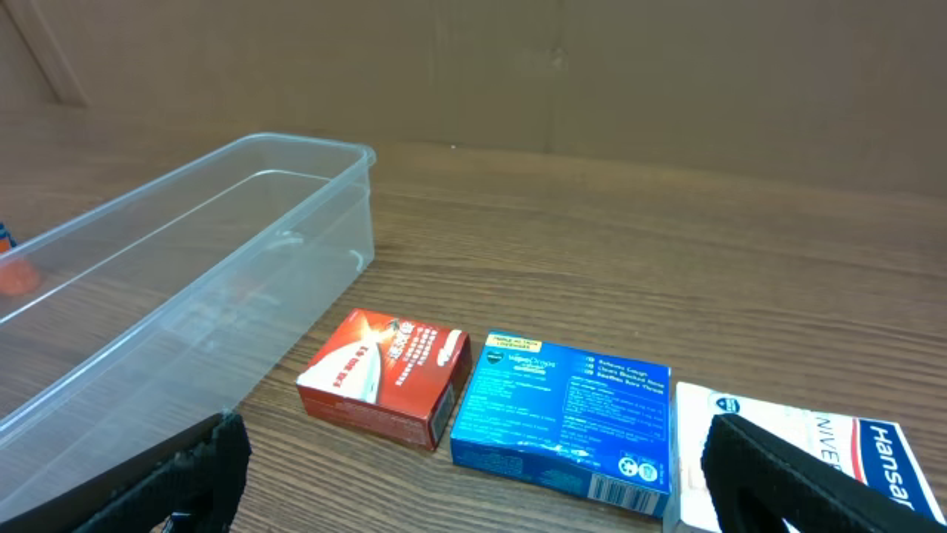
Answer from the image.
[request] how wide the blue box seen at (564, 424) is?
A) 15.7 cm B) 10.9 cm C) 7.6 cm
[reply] B)
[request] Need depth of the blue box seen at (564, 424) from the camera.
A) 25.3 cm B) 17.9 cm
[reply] A)
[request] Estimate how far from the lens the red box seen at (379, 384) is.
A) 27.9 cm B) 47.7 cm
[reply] A)
